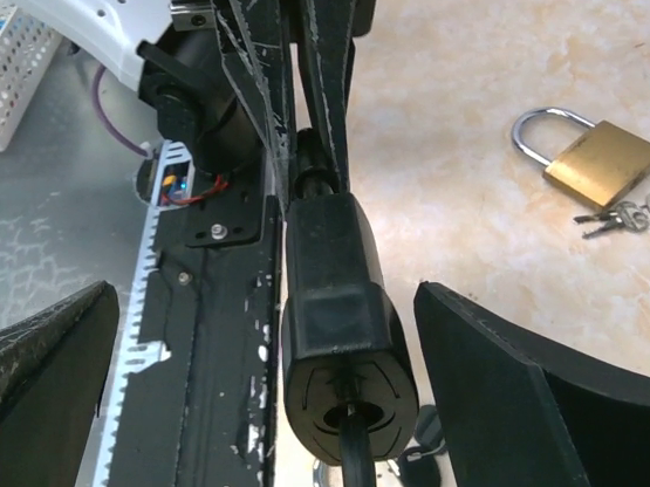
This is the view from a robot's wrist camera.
**Question:** State the distance between the gripper fingertips and the steel shackle. (in centimetres) Leave out the unit.
**Answer:** 36.5

**Question:** How far apart sideways are the gripper tips and the padlock, and in what direction? (in centimetres)
**Answer:** right by 24.0

**Question:** Give the along-axis distance from the fingertip plane to the padlock. (in centimetres) Leave out the unit.
**Answer:** 18.8

**Question:** whats the distance gripper tips -> the black lock
(in centimetres) Leave out the unit.
**Answer:** 5.5

